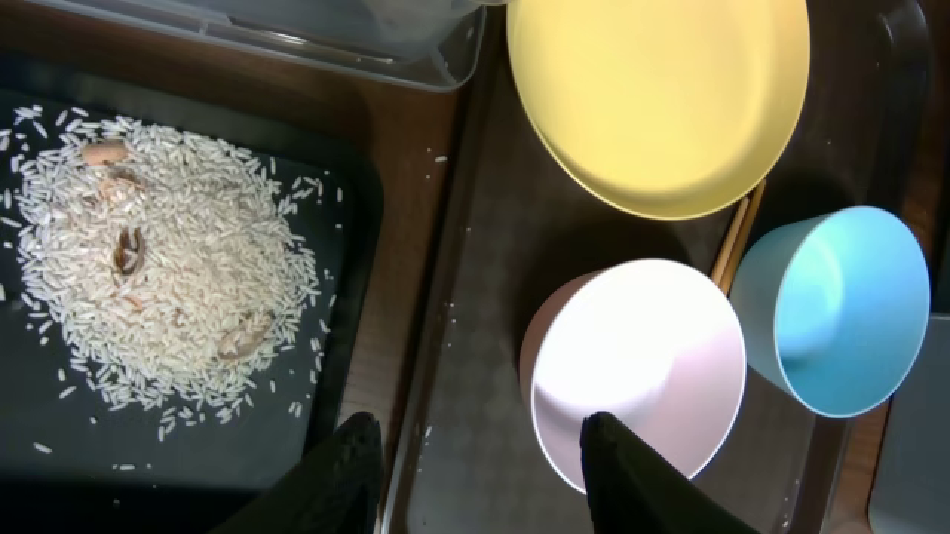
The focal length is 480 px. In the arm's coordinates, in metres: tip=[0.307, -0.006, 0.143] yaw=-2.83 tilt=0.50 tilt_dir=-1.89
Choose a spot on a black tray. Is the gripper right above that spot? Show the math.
Black tray: at (218, 462)
Spot straight below the gripper: (383, 317)
Gap right in the image ≈ -0.076 m
Gap up in the image ≈ -0.065 m
Image right, in the arm's axes = (cos(yaw), sin(yaw)) = (cos(-2.83), sin(-2.83)) = (-0.952, -0.307)
Image up, in the arm's axes = (-sin(yaw), cos(yaw)) = (0.307, -0.952)
Move = gap right * image right + gap up * image up = -0.076 * (-0.952, -0.307) + (-0.065) * (0.307, -0.952) = (0.052, 0.085) m
Target = tip + move = (0.307, -0.006) + (0.052, 0.085) = (0.359, 0.079) m
Length of the move = sqrt(0.052^2 + 0.085^2) = 0.100 m
Lined up (within 0.02 m)? 0.100 >= 0.02, so no
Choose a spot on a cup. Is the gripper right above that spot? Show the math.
Cup: at (829, 297)
Spot straight below the gripper: (383, 317)
Gap right in the image ≈ 0.290 m
Gap up in the image ≈ 0.003 m
Image right, in the arm's axes = (cos(yaw), sin(yaw)) = (cos(-2.83), sin(-2.83)) = (-0.952, -0.307)
Image up, in the arm's axes = (-sin(yaw), cos(yaw)) = (0.307, -0.952)
Move = gap right * image right + gap up * image up = 0.290 * (-0.952, -0.307) + 0.003 * (0.307, -0.952) = (-0.275, -0.092) m
Target = tip + move = (0.307, -0.006) + (-0.275, -0.092) = (0.032, -0.098) m
Length of the move = sqrt((-0.275)^2 + (-0.092)^2) = 0.290 m
Lined up (within 0.02 m)? 0.290 >= 0.02, so no
